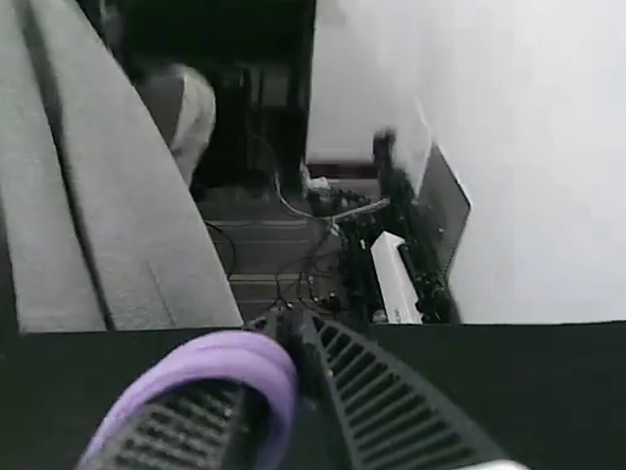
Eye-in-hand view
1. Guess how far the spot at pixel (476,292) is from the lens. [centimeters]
107.8 cm
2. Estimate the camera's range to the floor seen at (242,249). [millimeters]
1664 mm
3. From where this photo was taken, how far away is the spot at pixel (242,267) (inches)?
63.2 in
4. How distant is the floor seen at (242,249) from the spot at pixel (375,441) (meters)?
1.586 m
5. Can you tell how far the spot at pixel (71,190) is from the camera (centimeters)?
49.7 cm
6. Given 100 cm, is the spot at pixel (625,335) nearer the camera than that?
yes
